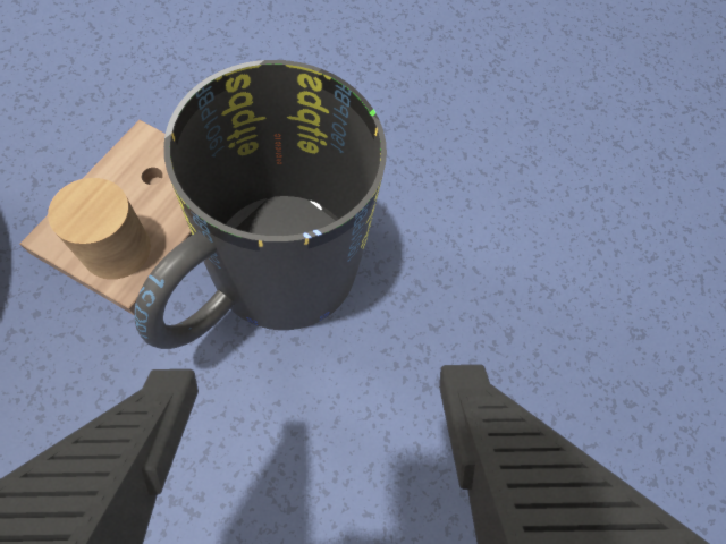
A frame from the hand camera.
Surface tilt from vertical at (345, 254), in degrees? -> 0
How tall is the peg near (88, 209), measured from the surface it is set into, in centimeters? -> 3.9
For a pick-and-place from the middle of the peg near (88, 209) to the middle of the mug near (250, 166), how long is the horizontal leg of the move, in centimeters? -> 8.2
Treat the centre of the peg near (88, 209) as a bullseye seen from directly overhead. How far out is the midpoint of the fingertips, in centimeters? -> 13.2
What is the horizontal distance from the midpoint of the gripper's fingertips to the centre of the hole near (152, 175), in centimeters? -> 15.9
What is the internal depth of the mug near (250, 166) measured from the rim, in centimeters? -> 9.5
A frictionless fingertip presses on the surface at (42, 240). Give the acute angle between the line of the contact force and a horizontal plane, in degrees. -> 90
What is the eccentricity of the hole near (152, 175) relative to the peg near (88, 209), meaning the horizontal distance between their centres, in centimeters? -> 4.5
